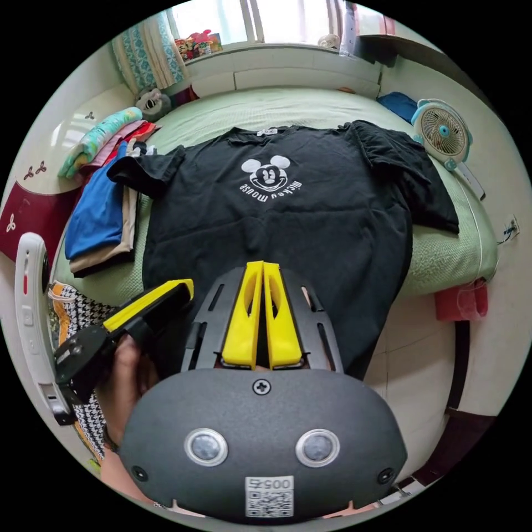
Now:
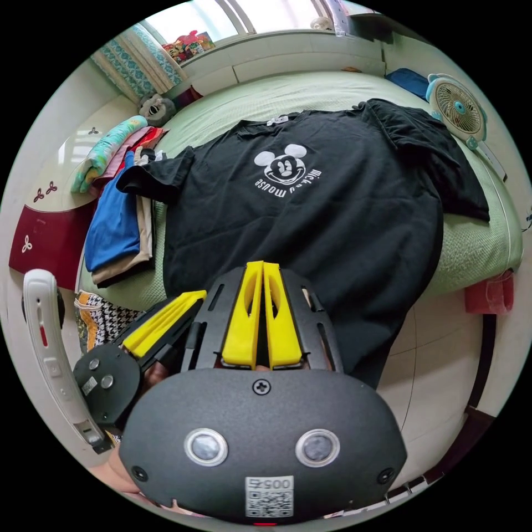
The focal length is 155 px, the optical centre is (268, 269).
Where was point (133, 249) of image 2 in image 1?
[114, 239]
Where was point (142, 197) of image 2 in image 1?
[129, 188]
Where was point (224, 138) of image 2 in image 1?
[215, 142]
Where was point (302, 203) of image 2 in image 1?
[283, 209]
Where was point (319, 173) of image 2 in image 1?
[300, 184]
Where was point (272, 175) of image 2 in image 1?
[256, 182]
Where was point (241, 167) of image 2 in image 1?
[228, 171]
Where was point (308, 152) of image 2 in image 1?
[291, 164]
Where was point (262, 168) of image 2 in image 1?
[248, 174]
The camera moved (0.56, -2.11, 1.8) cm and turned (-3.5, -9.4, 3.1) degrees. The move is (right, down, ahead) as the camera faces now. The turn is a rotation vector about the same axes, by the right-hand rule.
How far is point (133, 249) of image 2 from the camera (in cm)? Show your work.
Match in image 1: (114, 239)
Lens distortion: too large to triangulate
Depth ≈ 28.6 cm
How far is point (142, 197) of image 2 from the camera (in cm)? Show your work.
Match in image 1: (129, 188)
Lens distortion: too large to triangulate
Depth ≈ 30.0 cm
